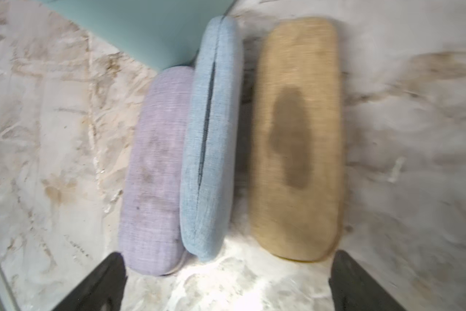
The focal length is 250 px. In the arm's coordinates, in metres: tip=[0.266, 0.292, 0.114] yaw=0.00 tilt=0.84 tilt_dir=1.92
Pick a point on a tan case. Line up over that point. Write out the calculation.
Tan case: at (297, 142)
Going straight down, the gripper lands at: (267, 243)
Error right in the image ≈ 0.024 m
Error up in the image ≈ 0.057 m
Image right, in the arm's axes = (cos(yaw), sin(yaw)) = (cos(0.00), sin(0.00)) = (1.000, 0.000)
Image up, in the arm's axes = (-sin(yaw), cos(yaw)) = (0.000, 1.000)
Move = error right * image right + error up * image up = 0.024 * (1.000, 0.000) + 0.057 * (0.000, 1.000) = (0.024, 0.057) m
Target = tip + move = (0.266, 0.292) + (0.024, 0.057) = (0.290, 0.349) m
Distance to move = sqrt(0.024^2 + 0.057^2) = 0.062 m
Lined up to begin with (within 0.02 m)? 0.062 >= 0.02, so no
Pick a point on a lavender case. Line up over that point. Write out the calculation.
Lavender case: at (154, 169)
Going straight down, the gripper lands at: (267, 243)
Error right in the image ≈ -0.085 m
Error up in the image ≈ 0.046 m
Image right, in the arm's axes = (cos(yaw), sin(yaw)) = (cos(0.00), sin(0.00)) = (1.000, 0.000)
Image up, in the arm's axes = (-sin(yaw), cos(yaw)) = (0.000, 1.000)
Move = error right * image right + error up * image up = -0.085 * (1.000, 0.000) + 0.046 * (0.000, 1.000) = (-0.085, 0.046) m
Target = tip + move = (0.266, 0.292) + (-0.085, 0.046) = (0.181, 0.338) m
Distance to move = sqrt((-0.085)^2 + 0.046^2) = 0.097 m
Lined up to begin with (within 0.02 m)? 0.097 >= 0.02, so no
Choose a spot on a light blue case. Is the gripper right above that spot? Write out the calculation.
Light blue case: at (209, 142)
Going straight down, the gripper lands at: (267, 243)
Error right in the image ≈ -0.026 m
Error up in the image ≈ 0.056 m
Image right, in the arm's axes = (cos(yaw), sin(yaw)) = (cos(0.00), sin(0.00)) = (1.000, 0.000)
Image up, in the arm's axes = (-sin(yaw), cos(yaw)) = (0.000, 1.000)
Move = error right * image right + error up * image up = -0.026 * (1.000, 0.000) + 0.056 * (0.000, 1.000) = (-0.026, 0.056) m
Target = tip + move = (0.266, 0.292) + (-0.026, 0.056) = (0.240, 0.348) m
Distance to move = sqrt((-0.026)^2 + 0.056^2) = 0.062 m
Lined up (within 0.02 m)? 0.062 >= 0.02, so no
